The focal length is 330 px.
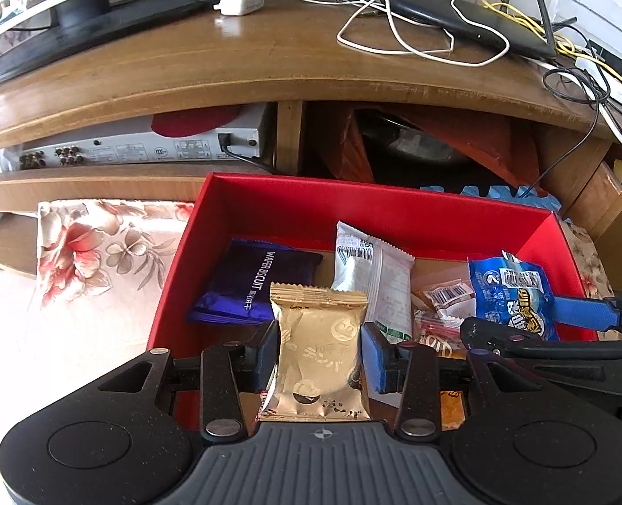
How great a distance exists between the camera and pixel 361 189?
22.9cm

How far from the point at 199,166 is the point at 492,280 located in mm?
234

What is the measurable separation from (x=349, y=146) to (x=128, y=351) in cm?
27.1

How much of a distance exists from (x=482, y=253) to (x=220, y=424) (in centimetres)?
27.2

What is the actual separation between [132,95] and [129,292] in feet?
0.507

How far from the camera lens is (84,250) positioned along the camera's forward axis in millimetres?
264

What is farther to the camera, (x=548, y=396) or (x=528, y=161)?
(x=528, y=161)

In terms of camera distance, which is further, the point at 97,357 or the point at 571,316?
the point at 97,357

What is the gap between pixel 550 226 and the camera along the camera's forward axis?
223 millimetres

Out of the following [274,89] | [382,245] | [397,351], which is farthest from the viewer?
[382,245]

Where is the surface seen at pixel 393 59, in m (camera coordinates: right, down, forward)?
(0.067, -0.160, 0.235)

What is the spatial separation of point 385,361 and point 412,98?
0.634 feet

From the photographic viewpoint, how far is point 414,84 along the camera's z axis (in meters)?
0.209

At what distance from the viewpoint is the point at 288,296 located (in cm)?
15.6

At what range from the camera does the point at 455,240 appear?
26.0 centimetres

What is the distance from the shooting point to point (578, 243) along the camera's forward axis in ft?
0.919

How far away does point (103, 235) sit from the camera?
27.6cm

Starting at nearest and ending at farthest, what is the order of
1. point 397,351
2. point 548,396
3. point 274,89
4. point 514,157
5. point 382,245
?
point 548,396 → point 397,351 → point 274,89 → point 382,245 → point 514,157

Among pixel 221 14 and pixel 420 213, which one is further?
pixel 221 14

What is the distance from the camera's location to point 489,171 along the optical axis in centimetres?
36.4

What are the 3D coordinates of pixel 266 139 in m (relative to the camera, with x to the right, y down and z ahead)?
(-0.042, -0.105, 0.294)

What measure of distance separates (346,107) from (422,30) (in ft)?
0.471

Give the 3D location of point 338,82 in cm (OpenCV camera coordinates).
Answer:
(1.8, -11.7, 20.5)
